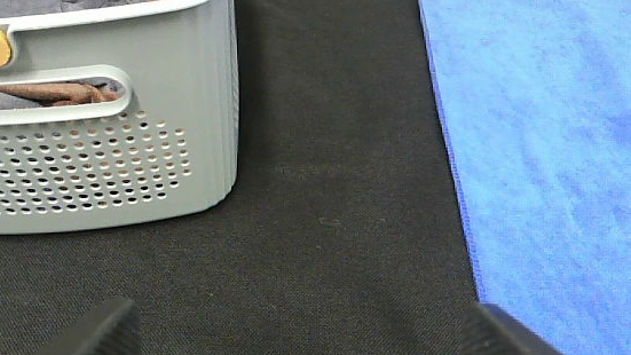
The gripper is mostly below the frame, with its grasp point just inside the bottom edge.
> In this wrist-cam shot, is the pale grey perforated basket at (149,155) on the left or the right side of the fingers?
Left
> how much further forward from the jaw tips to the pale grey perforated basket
About 26.2 centimeters
